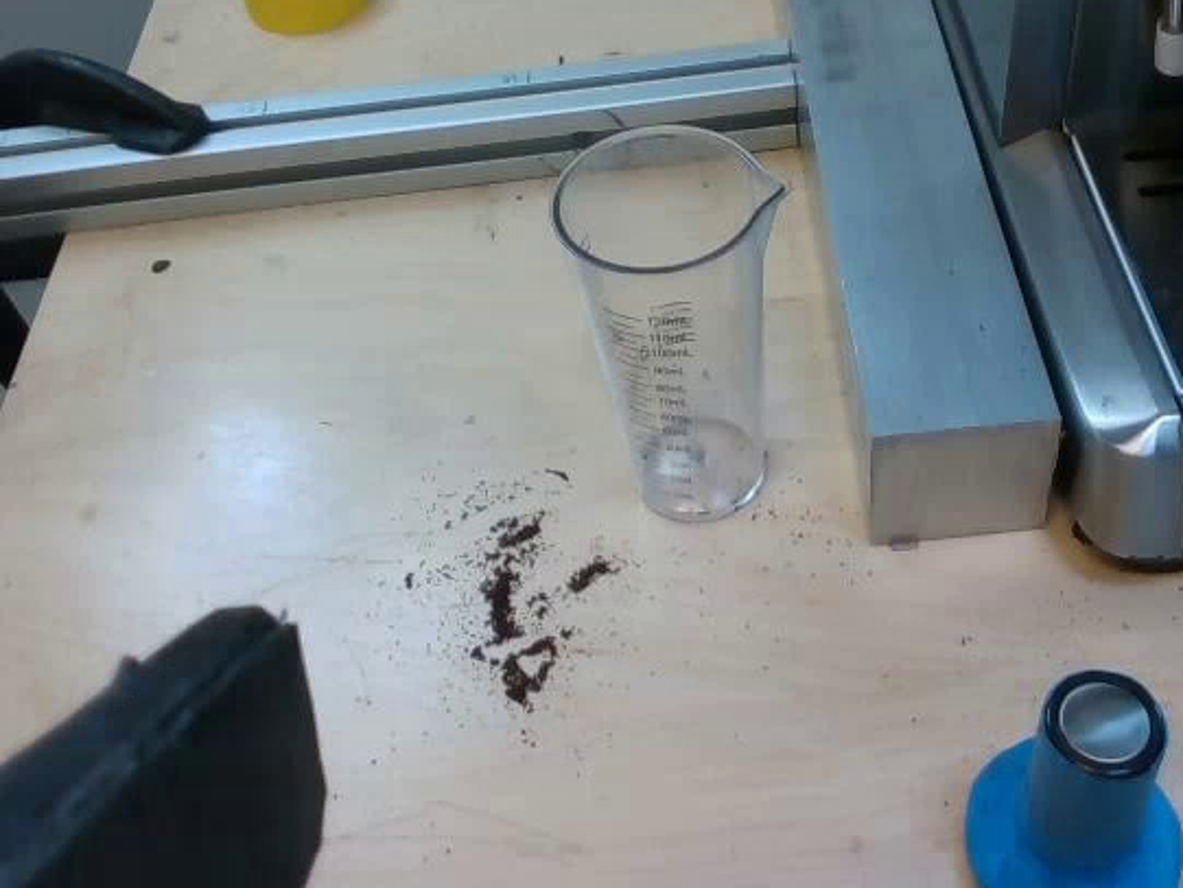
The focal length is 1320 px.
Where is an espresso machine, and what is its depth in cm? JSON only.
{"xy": [1160, 187], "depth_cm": 39.4}
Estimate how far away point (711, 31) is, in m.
0.555
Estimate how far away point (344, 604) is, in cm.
39.2
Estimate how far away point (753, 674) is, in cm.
36.5
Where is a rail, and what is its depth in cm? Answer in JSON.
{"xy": [418, 110], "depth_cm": 51.8}
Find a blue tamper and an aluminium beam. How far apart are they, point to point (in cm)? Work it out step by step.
Blue tamper: pixel (1083, 803), depth ≈ 27.5 cm
Aluminium beam: pixel (897, 213), depth ≈ 41.0 cm
Offset in the image plane ≈ 14.2 cm
Depth offset = 41.0 - 27.5 = 13.5 cm
Straight-line distance = √(offset in the image plane² + depth offset²) = √(14.2² + 13.5²) = 19.6 cm
